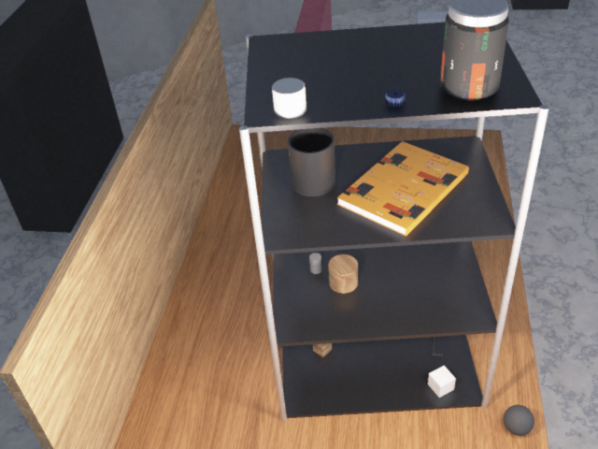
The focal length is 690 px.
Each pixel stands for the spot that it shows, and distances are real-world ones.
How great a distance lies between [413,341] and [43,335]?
0.78 metres

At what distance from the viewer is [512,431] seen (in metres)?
1.29

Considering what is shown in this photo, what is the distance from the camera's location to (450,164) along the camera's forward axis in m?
1.18

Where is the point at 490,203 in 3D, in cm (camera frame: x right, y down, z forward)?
(31.1, -3.4, 112.1)

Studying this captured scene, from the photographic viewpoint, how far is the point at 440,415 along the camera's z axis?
1359 millimetres

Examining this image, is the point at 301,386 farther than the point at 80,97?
No

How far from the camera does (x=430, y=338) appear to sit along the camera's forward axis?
1.49m

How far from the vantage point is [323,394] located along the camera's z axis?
4.607 ft

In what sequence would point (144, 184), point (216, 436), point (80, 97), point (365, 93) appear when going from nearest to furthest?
point (365, 93)
point (216, 436)
point (144, 184)
point (80, 97)

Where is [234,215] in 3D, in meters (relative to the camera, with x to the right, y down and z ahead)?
(-0.173, -0.024, 1.856)

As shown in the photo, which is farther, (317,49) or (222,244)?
(222,244)

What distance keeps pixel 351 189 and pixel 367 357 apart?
0.47 m

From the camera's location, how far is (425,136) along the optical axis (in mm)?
2078

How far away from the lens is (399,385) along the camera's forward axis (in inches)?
55.42

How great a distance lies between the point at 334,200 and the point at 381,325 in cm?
25.3

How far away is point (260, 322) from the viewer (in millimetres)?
1569

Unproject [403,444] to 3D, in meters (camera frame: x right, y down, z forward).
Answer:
(0.199, 0.421, 1.317)

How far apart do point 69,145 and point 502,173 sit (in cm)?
169.5

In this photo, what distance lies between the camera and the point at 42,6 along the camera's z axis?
2691 millimetres

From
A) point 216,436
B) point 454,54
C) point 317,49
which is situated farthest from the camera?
point 216,436

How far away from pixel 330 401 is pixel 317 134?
558 millimetres

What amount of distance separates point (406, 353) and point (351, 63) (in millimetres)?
691
